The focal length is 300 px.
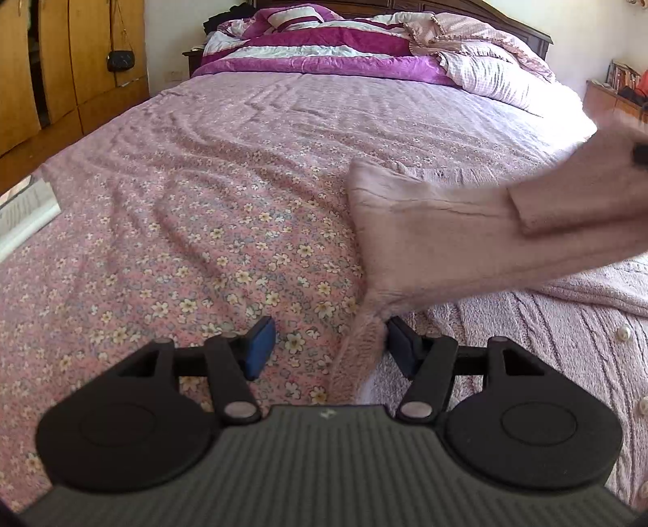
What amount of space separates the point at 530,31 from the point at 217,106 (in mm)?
2182

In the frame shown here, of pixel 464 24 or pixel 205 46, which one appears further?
pixel 205 46

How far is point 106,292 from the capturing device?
6.26 inches

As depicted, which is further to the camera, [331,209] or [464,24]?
[464,24]

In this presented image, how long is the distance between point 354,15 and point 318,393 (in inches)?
81.16

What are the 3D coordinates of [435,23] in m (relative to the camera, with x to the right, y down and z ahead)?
(0.557, -1.175, 1.158)

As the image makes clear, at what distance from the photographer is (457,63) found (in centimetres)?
90.7

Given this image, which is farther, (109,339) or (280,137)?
(280,137)

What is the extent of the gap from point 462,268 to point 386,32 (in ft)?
5.243

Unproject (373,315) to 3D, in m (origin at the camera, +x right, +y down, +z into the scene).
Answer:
(0.024, 0.034, 0.153)

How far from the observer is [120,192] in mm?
260

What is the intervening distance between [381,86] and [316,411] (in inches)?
37.02

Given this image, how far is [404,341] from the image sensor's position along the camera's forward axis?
0.377ft

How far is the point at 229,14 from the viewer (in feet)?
4.730

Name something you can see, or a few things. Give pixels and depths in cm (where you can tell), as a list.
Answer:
- floral pink bedspread (182,227): 21.8 cm
- open book (24,211)
- pale pink knitted sweater (506,320): 16.3 cm
- wooden cabinet (612,93)

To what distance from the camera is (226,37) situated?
1421mm

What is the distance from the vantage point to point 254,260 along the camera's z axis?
19.7 centimetres

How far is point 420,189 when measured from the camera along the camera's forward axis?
0.236m
